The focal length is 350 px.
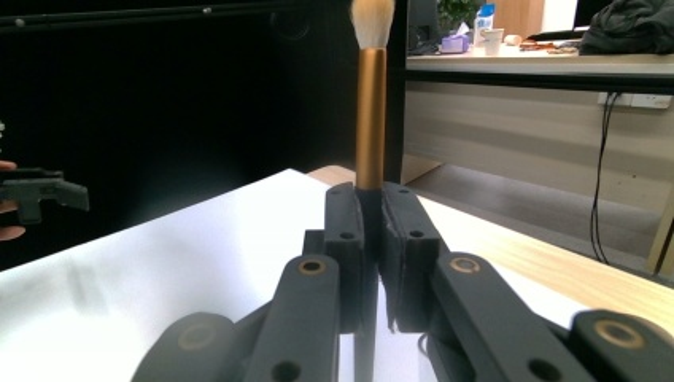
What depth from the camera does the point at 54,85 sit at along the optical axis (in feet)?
3.046

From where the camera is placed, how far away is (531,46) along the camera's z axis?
1.459 meters

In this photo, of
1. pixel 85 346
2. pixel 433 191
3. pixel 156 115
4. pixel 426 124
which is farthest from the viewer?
pixel 433 191

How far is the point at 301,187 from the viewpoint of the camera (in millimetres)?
590

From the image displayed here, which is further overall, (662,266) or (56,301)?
(662,266)

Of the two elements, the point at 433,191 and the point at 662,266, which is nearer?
the point at 662,266

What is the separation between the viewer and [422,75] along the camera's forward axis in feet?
3.954

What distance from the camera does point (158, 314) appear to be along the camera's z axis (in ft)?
1.146

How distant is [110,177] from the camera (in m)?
1.060

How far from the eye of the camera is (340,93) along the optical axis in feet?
4.805

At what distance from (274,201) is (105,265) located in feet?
0.788

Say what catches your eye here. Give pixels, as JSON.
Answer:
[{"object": "gold-ferruled makeup brush", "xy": [371, 102]}]

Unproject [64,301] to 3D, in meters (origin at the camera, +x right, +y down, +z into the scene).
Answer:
(-0.306, 0.125, 0.385)

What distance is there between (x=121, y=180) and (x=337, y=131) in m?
0.870

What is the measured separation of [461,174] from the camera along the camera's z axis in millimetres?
2069

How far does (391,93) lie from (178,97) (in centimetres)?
74.7

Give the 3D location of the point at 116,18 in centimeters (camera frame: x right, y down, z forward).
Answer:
(-62.2, -48.7, 97.1)

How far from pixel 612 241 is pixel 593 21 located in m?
0.829
